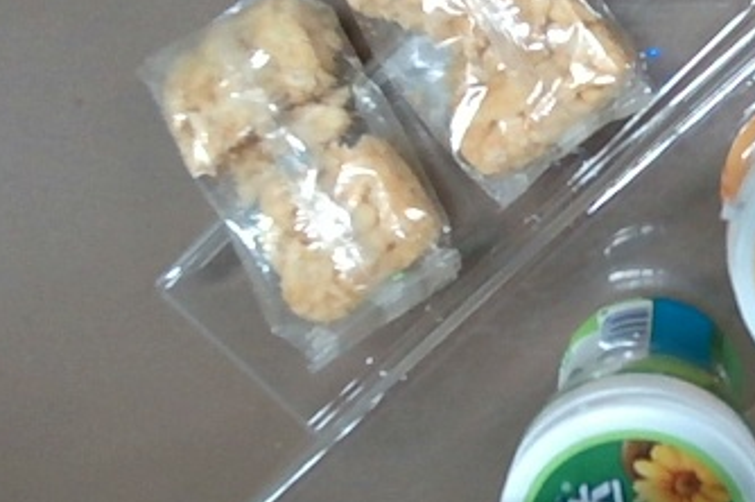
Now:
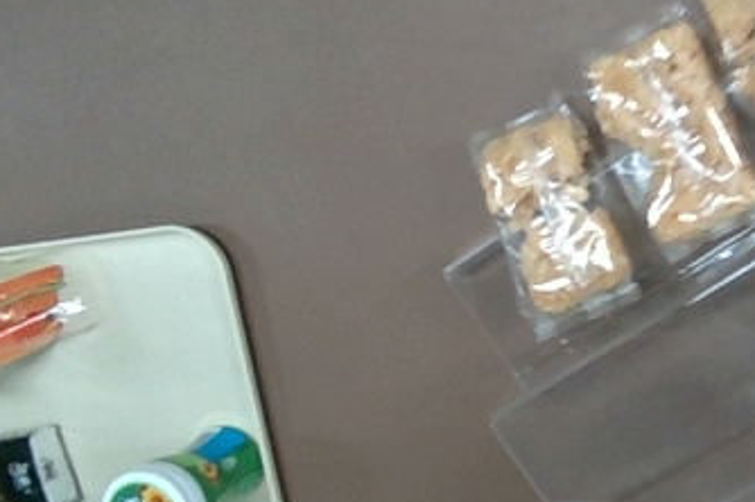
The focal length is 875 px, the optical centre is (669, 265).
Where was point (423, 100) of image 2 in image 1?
[77, 18]
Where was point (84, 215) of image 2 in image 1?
out of view
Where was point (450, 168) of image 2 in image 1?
[140, 120]
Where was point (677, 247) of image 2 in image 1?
[507, 180]
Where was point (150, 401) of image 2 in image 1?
out of view
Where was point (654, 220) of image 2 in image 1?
[459, 140]
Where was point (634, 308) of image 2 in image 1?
[474, 289]
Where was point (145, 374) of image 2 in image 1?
out of view
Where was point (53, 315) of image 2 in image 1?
out of view
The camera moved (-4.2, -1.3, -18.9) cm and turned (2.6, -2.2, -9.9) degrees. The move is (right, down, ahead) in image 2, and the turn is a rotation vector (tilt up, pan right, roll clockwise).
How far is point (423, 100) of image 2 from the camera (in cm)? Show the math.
Same point in image 1: (77, 18)
Lens distortion: too large to triangulate
Depth ≈ 52.1 cm
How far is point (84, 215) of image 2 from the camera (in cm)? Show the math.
Same point in image 1: out of view, so can't triangulate
Depth ≈ 56.1 cm
